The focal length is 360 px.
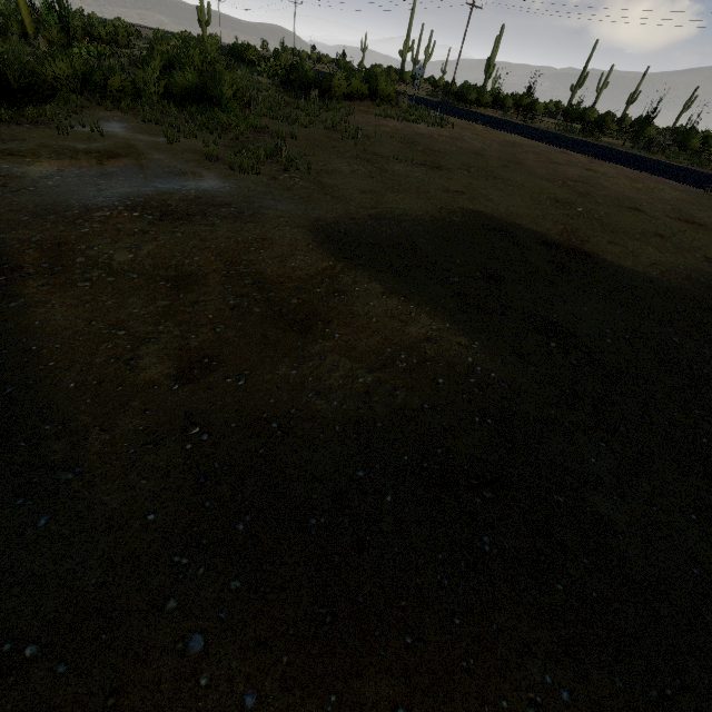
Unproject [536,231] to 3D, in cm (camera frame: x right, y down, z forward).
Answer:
(448, -307, 881)

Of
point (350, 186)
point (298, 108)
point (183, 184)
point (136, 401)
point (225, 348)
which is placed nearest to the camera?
point (136, 401)

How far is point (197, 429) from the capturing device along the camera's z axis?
314 cm

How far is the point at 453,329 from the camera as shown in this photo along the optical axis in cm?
484

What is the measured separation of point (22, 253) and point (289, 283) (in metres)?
3.69

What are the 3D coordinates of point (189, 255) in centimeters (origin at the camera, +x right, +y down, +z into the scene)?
(-261, -158, 559)

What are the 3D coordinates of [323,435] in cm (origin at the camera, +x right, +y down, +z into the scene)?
(-30, 73, 327)

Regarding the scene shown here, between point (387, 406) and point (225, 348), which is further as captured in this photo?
point (225, 348)

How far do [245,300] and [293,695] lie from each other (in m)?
3.99

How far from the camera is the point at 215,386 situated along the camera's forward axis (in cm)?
359

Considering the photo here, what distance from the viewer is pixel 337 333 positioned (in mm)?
4477

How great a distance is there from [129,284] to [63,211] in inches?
112

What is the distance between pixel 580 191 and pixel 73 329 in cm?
1554

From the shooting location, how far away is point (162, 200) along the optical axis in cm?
709

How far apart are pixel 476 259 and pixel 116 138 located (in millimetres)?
11217

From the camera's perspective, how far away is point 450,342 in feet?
15.1

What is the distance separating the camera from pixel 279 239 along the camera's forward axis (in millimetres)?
6312

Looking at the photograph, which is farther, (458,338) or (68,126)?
(68,126)

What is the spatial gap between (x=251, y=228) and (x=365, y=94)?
22641mm

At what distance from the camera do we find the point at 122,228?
233 inches

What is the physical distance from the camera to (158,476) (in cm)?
274

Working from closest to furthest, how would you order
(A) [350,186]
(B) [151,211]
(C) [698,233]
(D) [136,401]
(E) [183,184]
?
(D) [136,401] → (B) [151,211] → (E) [183,184] → (A) [350,186] → (C) [698,233]

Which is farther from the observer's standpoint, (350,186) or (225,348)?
(350,186)
